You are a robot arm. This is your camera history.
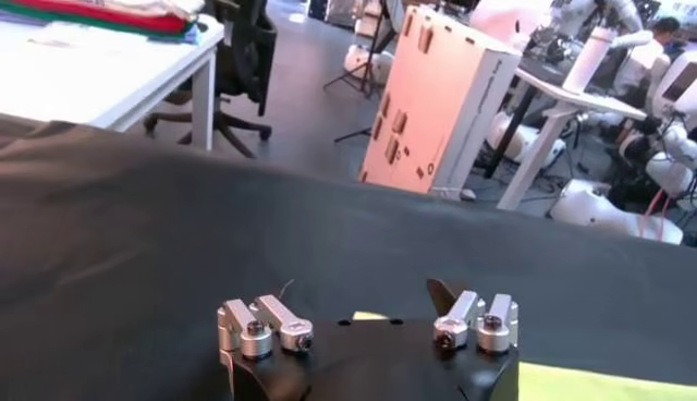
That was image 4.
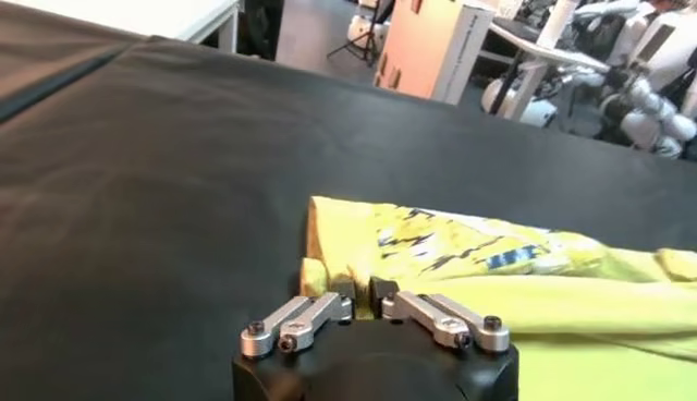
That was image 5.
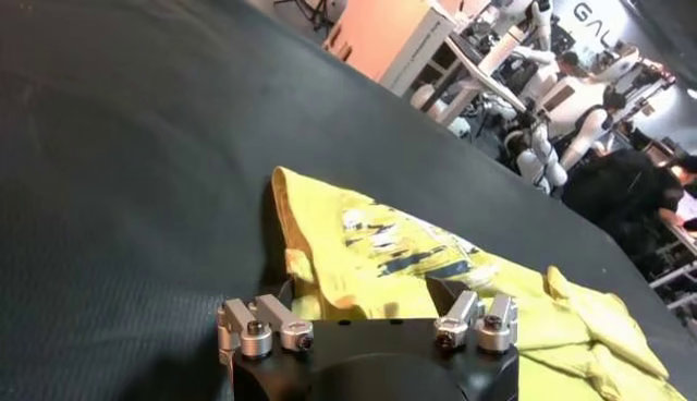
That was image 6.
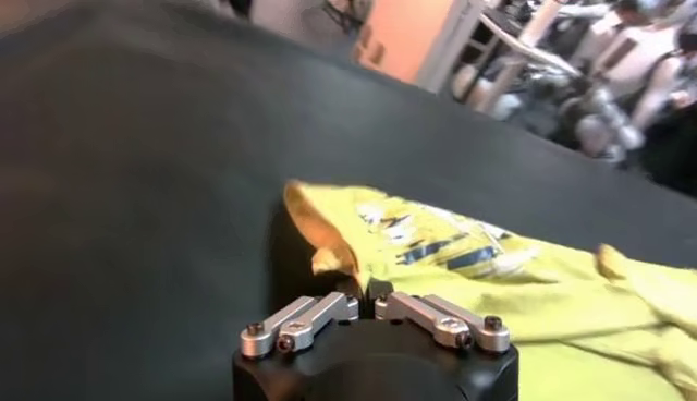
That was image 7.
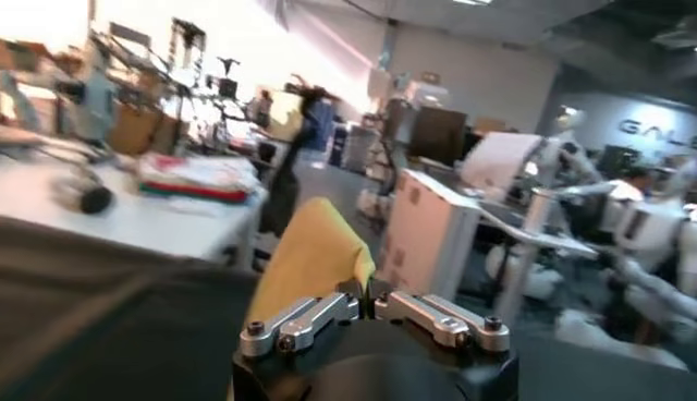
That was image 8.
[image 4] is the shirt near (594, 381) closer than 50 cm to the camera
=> yes
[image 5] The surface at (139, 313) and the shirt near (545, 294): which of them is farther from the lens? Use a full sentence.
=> Between the surface at (139, 313) and the shirt near (545, 294), the object deeper in the scene is the shirt near (545, 294).
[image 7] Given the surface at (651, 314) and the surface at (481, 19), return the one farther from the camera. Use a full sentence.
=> Checking the surface at (651, 314) against the surface at (481, 19), the farther from the camera turns out to be the surface at (481, 19).
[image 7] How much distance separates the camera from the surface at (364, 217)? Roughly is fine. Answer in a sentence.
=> The camera's distance to the surface at (364, 217) comes out to 29 cm.
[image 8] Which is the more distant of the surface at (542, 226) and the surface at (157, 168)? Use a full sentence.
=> Between the surface at (542, 226) and the surface at (157, 168), the object deeper in the scene is the surface at (542, 226).
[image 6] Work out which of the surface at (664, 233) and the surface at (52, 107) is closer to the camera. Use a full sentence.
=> Between the surface at (52, 107) and the surface at (664, 233), the nearer to the camera turns out to be the surface at (52, 107).
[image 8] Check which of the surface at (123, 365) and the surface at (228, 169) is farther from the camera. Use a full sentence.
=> Of the surface at (123, 365) and the surface at (228, 169), the one sitting further away is the surface at (228, 169).
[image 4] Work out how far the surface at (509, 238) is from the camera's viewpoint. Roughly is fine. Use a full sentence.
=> The image puts the surface at (509, 238) at a depth of 37 cm.
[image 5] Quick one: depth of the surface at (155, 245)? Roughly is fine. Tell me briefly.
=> The surface at (155, 245) sits 24 cm from the camera.
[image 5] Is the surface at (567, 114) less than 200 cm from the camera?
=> no
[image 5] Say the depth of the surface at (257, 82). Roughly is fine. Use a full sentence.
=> The estimated depth of the surface at (257, 82) from the camera is 48 cm.
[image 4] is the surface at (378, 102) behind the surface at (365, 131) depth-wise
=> yes
